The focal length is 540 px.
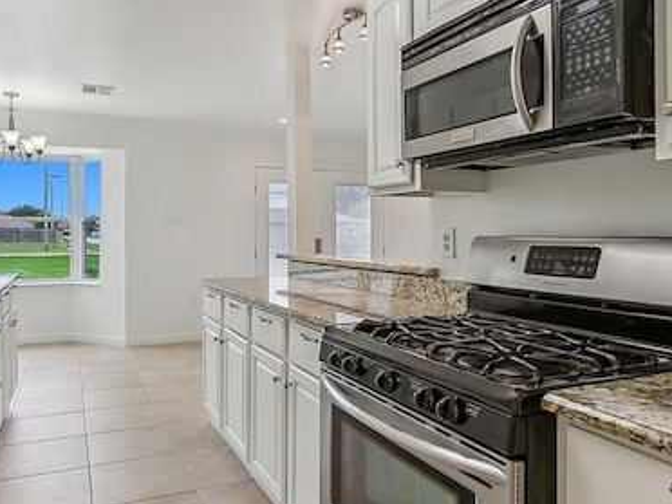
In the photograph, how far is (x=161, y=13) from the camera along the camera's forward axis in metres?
2.88

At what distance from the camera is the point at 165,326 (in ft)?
18.7

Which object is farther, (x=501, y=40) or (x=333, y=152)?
(x=333, y=152)

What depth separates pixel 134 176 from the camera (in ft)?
18.0

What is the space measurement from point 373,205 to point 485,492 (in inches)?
243

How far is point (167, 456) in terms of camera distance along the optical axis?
2.89m

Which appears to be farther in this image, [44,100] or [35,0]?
[44,100]

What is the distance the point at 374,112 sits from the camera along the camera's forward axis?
2.20m

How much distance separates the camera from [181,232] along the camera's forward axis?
5793mm

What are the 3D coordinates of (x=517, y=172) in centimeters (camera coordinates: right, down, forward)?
(64, -29, 201)

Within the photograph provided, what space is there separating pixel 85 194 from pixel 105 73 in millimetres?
2310

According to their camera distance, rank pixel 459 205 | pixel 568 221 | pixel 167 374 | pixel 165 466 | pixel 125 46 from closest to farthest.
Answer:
pixel 568 221 < pixel 459 205 < pixel 165 466 < pixel 125 46 < pixel 167 374

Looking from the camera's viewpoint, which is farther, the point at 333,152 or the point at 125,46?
the point at 333,152

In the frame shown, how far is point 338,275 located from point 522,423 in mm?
1964

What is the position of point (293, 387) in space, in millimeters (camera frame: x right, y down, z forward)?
(-174, 522, 2082)

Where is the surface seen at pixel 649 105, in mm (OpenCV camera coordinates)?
(689, -329, 1288)

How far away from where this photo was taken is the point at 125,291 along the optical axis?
546cm

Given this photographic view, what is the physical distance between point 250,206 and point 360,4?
356 centimetres

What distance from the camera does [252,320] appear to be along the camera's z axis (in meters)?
2.46

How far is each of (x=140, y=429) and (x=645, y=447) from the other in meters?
3.00

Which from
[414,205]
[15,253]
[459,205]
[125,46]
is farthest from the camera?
[414,205]

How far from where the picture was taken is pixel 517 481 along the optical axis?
1.08 metres

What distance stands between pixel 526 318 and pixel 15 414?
3.32 m
